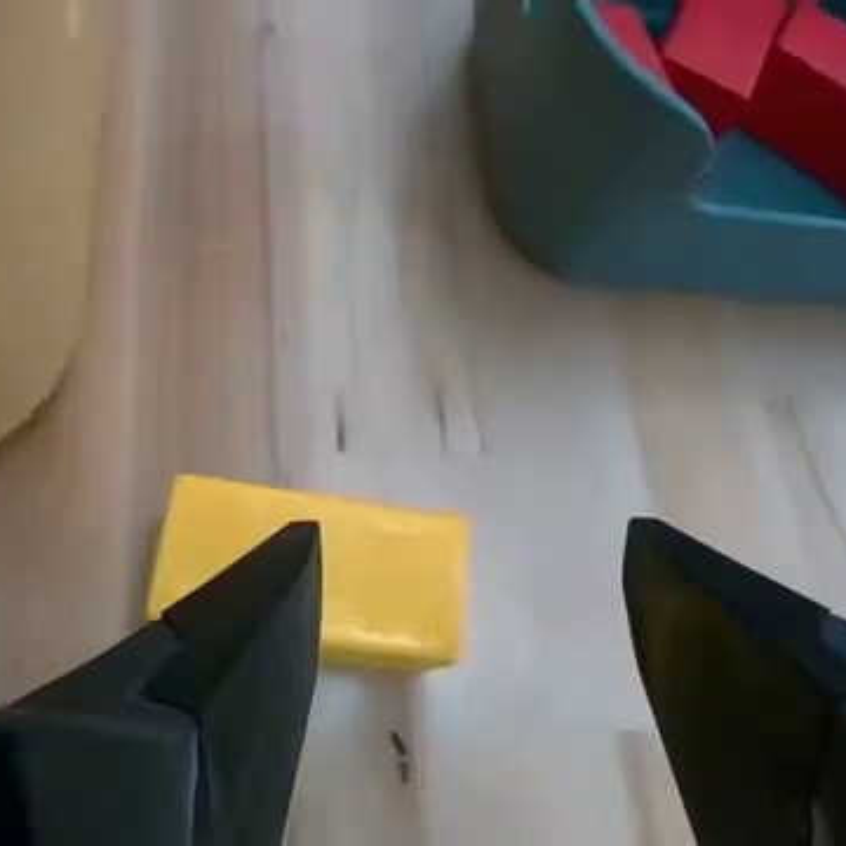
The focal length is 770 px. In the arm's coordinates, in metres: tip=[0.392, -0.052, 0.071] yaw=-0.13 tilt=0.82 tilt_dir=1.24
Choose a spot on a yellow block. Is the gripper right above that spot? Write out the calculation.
Yellow block: pixel (395, 583)
Going straight down, the gripper lands at: (403, 620)
Gap right in the picture ≈ -0.002 m
Gap up in the picture ≈ 0.007 m
Picture right, in the arm's axes = (cos(yaw), sin(yaw)) = (cos(-0.13), sin(-0.13)) = (0.992, -0.130)
Picture up, in the arm's axes = (-sin(yaw), cos(yaw)) = (0.130, 0.992)
Move = gap right * picture right + gap up * picture up = -0.002 * (0.992, -0.130) + 0.007 * (0.130, 0.992) = (-0.001, 0.007) m
Goal = tip + move = (0.392, -0.052) + (-0.001, 0.007) = (0.391, -0.045) m
Distance to move = sqrt((-0.001)^2 + 0.007^2) = 0.007 m
Lined up (within 0.02 m)? 0.007 < 0.02, so yes
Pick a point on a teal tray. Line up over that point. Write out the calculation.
Teal tray: pixel (760, 236)
Going straight down, the gripper lands at: (403, 620)
Gap right in the picture ≈ 0.084 m
Gap up in the picture ≈ 0.092 m
Picture right, in the arm's axes = (cos(yaw), sin(yaw)) = (cos(-0.13), sin(-0.13)) = (0.992, -0.130)
Picture up, in the arm's axes = (-sin(yaw), cos(yaw)) = (0.130, 0.992)
Move = gap right * picture right + gap up * picture up = 0.084 * (0.992, -0.130) + 0.092 * (0.130, 0.992) = (0.095, 0.080) m
Goal = tip + move = (0.392, -0.052) + (0.095, 0.080) = (0.487, 0.028) m
Distance to move = sqrt(0.095^2 + 0.080^2) = 0.124 m
Lined up to begin with (within 0.02 m)? 0.124 >= 0.02, so no
